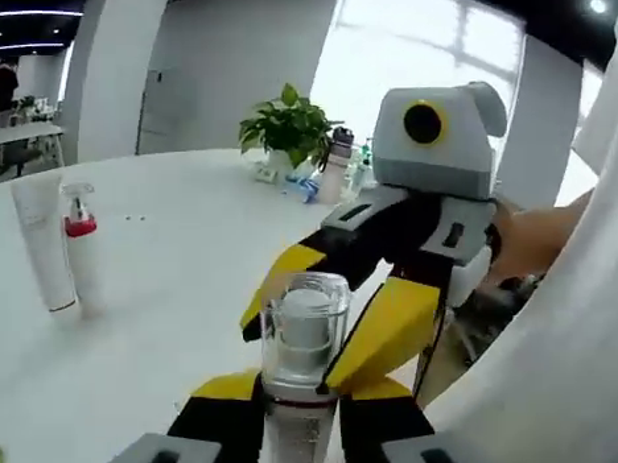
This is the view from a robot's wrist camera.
Prompt: Distance from the point at x=362, y=346 to the potted plant at x=288, y=127?
A) 0.960 metres
B) 1.355 metres
Response: A

Prompt: In this image, which is closer: the point at x=91, y=311 or the potted plant at x=288, y=127?
A) the potted plant at x=288, y=127
B) the point at x=91, y=311
Response: B

Prompt: Distance of the red collar at x=81, y=227 from the lens?
A) 0.113 metres
B) 0.224 metres
Response: B

Prompt: How much distance separates the camera from the point at x=365, y=375?
A) 0.053 metres
B) 0.076 metres
Response: B

Prompt: How far from the camera would you say the white table at x=153, y=292 is?
A) 0.709 metres
B) 0.349 metres
C) 0.497 metres
Response: B

Prompt: Between the point at x=287, y=269 and the point at x=186, y=66, which is at greater depth?
A) the point at x=287, y=269
B) the point at x=186, y=66
Response: B

Prompt: Depth check: is the point at x=362, y=346 in front of the point at x=340, y=190 from the camera's point of view?
A) Yes
B) No
Response: A

